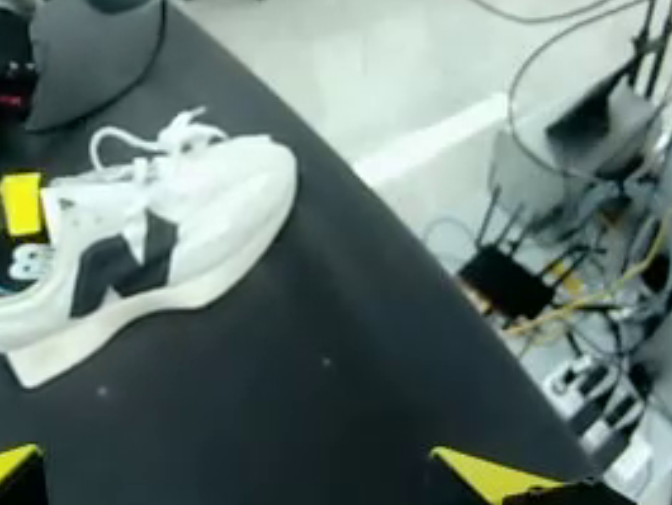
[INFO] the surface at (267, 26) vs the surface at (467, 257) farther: surface at (267, 26)
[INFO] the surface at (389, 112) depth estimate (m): 1.72
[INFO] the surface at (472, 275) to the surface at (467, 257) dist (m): 0.07
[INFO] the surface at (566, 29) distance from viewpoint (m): 1.93
